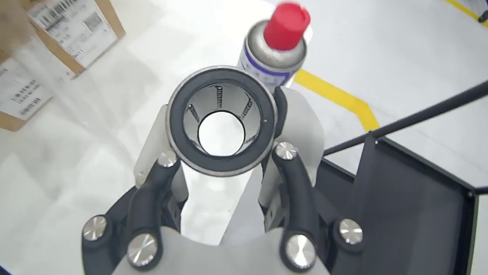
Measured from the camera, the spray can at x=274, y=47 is 18.3 cm away.
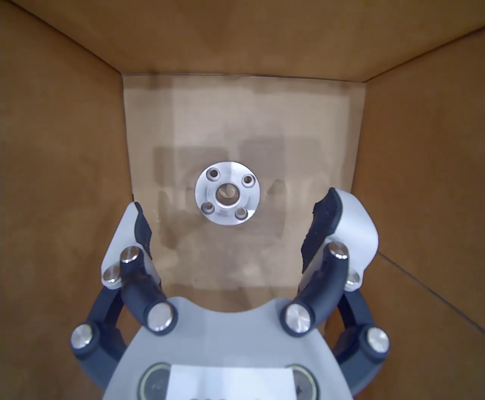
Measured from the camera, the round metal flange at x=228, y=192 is 16.6 cm away.
